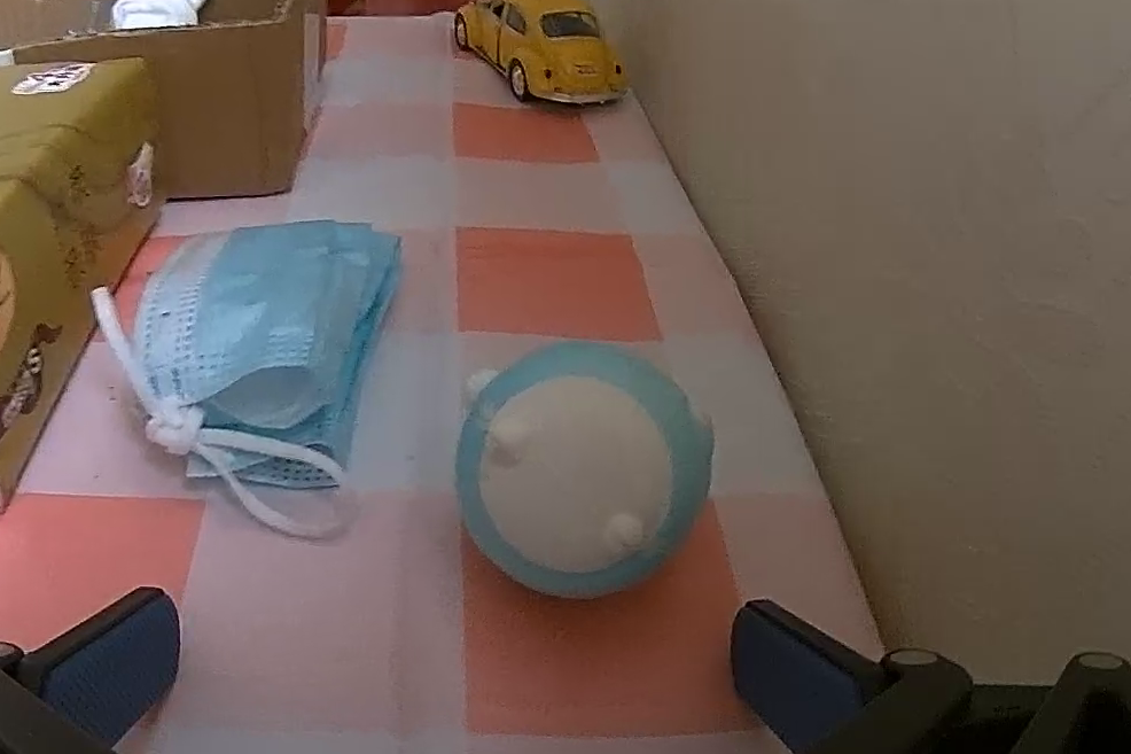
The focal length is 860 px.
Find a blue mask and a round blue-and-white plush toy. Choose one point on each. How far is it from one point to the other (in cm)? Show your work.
Blue mask: at (255, 329), depth ≈ 17.1 cm
Round blue-and-white plush toy: at (579, 453), depth ≈ 13.6 cm
Gap in the image plane ≈ 6.5 cm
Depth gap = 17.1 − 13.6 = 3.5 cm
Distance = √(gap in the image plane² + depth gap²) = √(6.5² + 3.5²) = 7.4 cm
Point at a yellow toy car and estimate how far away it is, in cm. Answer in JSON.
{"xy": [535, 35], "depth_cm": 34.4}
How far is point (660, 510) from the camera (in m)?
0.136
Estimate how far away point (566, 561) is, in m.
0.140
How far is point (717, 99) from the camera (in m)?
0.271
